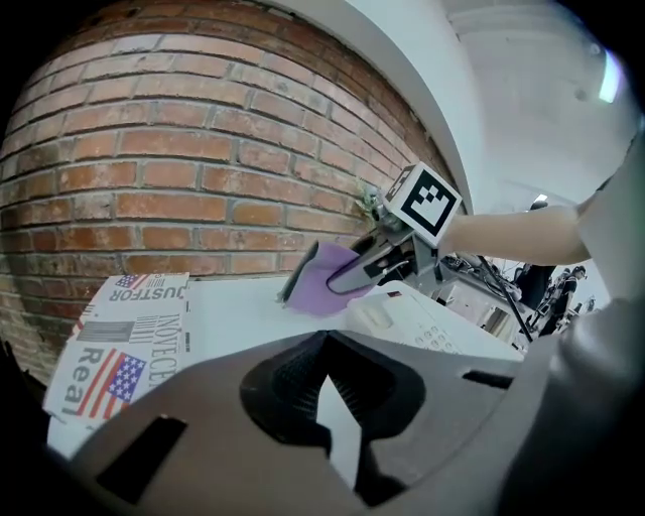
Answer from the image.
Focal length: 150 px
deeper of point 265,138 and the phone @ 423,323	point 265,138
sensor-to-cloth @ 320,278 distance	20.8 cm
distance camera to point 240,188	27.0 cm
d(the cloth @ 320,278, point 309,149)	30.7 cm
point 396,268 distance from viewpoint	20.9 cm
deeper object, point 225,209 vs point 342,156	point 342,156
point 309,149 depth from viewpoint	31.6 cm
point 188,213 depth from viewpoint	22.9 cm
